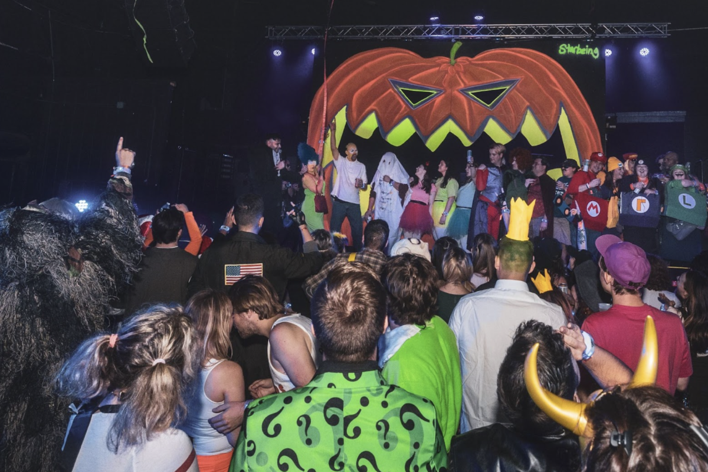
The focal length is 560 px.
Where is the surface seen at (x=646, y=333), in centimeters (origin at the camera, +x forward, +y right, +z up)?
(122, 63, -21)

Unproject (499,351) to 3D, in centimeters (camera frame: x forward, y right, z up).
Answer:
(250, 65, -52)

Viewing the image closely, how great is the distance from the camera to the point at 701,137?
869 cm

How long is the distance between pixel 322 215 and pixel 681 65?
607 cm

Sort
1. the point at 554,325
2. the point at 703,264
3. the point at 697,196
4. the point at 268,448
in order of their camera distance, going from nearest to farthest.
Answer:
the point at 268,448, the point at 554,325, the point at 703,264, the point at 697,196

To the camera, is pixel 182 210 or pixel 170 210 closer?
pixel 170 210

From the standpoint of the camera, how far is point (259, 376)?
318cm

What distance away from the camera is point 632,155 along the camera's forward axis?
26.1 ft

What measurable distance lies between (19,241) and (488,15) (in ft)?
28.4

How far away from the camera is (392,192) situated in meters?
9.05

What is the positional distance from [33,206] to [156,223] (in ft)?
4.37

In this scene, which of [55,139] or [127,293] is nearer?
[127,293]

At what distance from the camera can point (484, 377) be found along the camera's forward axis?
2523 millimetres

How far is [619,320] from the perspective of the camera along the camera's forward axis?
2.33 meters

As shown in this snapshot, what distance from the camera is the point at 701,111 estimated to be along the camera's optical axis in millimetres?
8688

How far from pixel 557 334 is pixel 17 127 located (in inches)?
311

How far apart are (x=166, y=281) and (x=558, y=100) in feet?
23.8

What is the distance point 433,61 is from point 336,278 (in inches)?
324

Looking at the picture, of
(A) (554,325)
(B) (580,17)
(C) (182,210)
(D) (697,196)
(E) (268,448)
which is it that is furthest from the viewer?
(B) (580,17)

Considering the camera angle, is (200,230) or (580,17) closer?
(200,230)

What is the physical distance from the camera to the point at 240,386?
2.30 meters

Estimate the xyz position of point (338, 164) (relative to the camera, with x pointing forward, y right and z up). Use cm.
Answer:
(883, -24, 112)

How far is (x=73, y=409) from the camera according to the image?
163 cm
